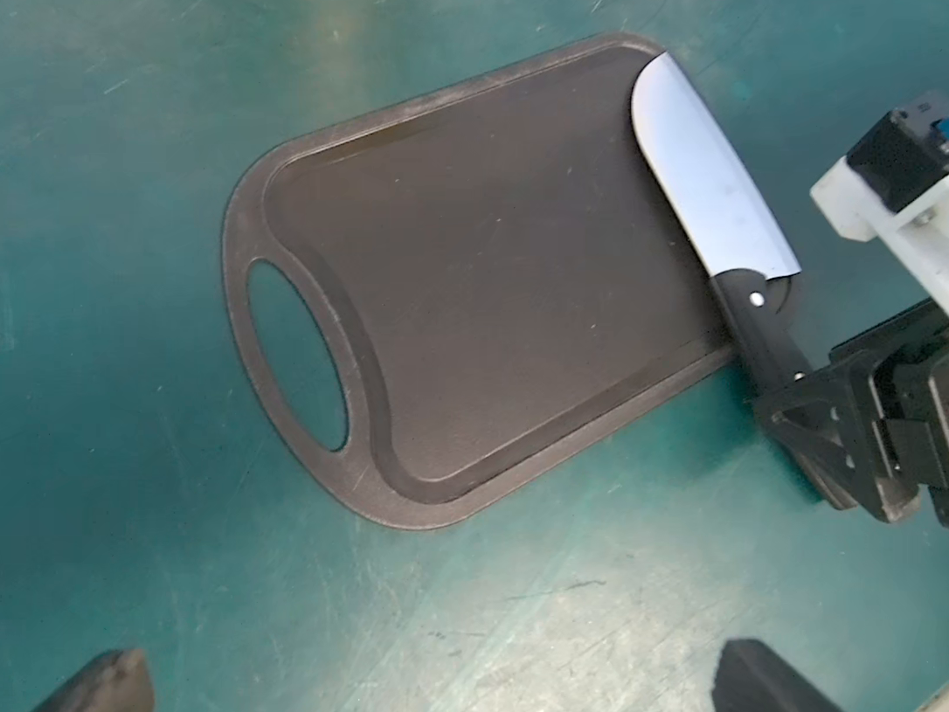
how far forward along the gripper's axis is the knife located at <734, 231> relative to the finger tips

26.0 centimetres.

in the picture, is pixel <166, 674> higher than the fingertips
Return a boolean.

False.

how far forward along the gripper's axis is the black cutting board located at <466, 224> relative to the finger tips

24.0 centimetres.

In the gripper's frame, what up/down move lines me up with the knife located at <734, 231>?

Down: 2.9 centimetres.

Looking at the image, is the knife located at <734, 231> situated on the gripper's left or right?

Right.

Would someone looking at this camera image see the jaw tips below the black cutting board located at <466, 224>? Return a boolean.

True.

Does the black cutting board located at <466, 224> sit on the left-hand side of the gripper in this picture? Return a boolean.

False

